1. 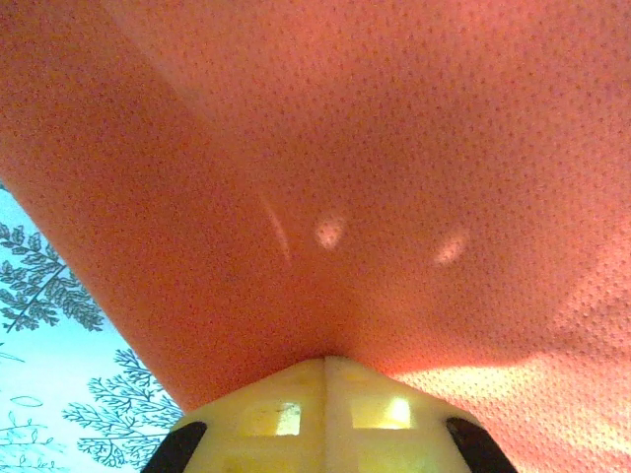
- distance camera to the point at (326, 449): 5.6 cm
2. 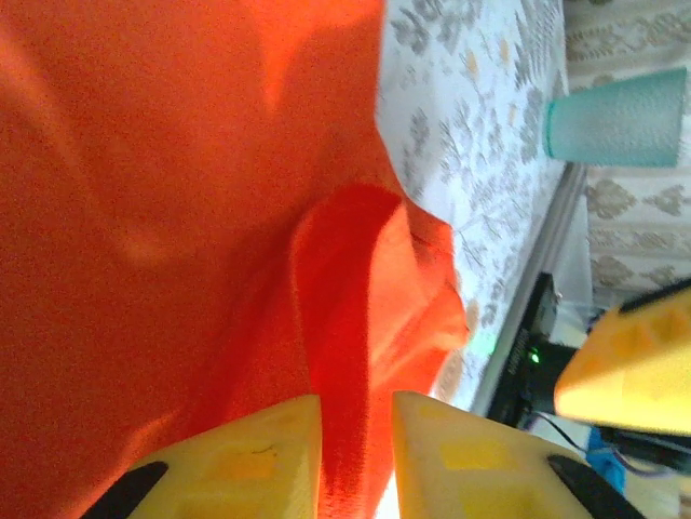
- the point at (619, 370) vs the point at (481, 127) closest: the point at (619, 370)
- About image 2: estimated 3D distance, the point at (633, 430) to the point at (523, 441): 29.5 cm
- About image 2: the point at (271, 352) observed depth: 10.9 cm
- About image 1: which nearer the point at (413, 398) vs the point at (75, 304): the point at (413, 398)
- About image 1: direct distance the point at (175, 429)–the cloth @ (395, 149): 6.0 cm
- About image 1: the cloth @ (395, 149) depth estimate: 6.8 cm
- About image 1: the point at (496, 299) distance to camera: 7.6 cm
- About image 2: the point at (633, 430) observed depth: 29.1 cm
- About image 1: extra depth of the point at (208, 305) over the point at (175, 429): 2.3 cm
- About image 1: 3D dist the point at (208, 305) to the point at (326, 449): 4.2 cm
